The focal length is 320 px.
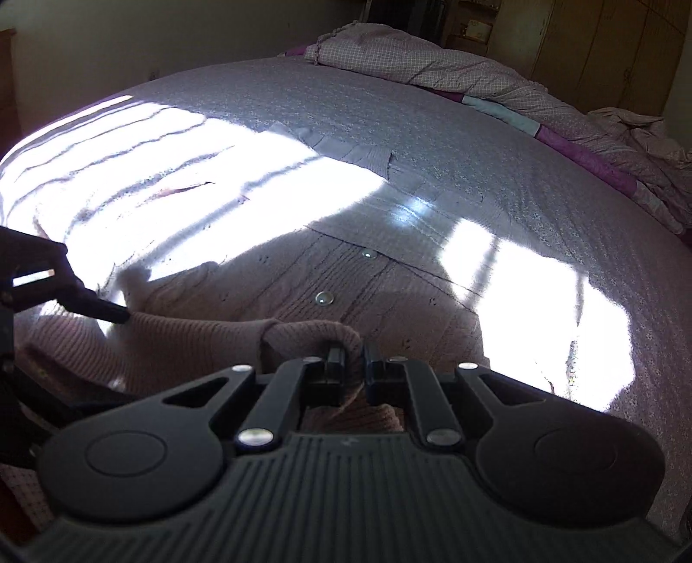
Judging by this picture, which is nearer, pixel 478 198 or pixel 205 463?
pixel 205 463

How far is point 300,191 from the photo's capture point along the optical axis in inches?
13.11

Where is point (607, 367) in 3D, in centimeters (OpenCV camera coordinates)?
(26.2, 10.4, 23.9)

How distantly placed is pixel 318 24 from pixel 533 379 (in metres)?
3.08

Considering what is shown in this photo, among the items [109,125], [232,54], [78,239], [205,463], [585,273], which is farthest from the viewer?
[232,54]

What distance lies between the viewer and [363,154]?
17.17 inches

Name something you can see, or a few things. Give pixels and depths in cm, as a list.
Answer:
- pale floral sheet (454, 129): 66.7 cm
- crumpled checked quilt (432, 69): 93.1 cm

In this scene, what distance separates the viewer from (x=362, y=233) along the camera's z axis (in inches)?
11.78

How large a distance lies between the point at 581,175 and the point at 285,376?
98.3 centimetres

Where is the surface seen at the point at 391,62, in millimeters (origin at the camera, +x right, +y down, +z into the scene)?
(137, -682, 917)

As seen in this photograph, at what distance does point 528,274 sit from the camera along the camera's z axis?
31.5 centimetres

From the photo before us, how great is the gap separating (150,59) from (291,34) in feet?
4.22

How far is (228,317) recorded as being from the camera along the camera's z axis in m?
0.21

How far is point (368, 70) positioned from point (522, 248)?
88.0 cm

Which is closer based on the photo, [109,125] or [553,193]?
[109,125]

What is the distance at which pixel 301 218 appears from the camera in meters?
0.30

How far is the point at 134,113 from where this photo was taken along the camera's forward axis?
1.525 feet

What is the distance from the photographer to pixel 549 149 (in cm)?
83.6
